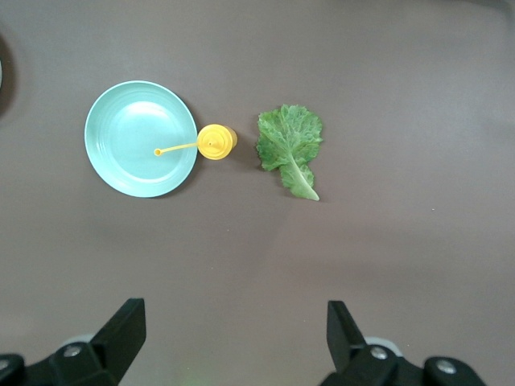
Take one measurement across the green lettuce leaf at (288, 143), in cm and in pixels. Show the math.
Real size ≈ 14.0 cm
Edge pixels: (286, 186), (291, 105)
Size in pixels = √((291 - 286)² + (186 - 105)²) = 81 px
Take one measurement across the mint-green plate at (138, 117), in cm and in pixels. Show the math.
Real size ≈ 19.9 cm
Edge pixels: (140, 81), (140, 196)
Size in pixels = 196 - 81 = 115 px
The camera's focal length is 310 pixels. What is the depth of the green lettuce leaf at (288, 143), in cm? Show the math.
Depth = focal length · real size / size in pixels = 310 · 14.0 / 81 = 53.6 cm
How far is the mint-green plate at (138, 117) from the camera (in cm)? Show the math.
Depth = focal length · real size / size in pixels = 310 · 19.9 / 115 = 53.6 cm
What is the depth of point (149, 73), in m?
0.539
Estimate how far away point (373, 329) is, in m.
0.612
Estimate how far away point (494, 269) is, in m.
0.583
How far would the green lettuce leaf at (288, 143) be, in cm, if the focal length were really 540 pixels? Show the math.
Depth = focal length · real size / size in pixels = 540 · 14.0 / 81 = 93.3 cm
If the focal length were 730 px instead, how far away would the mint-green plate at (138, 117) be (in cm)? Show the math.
Depth = focal length · real size / size in pixels = 730 · 19.9 / 115 = 126.3 cm
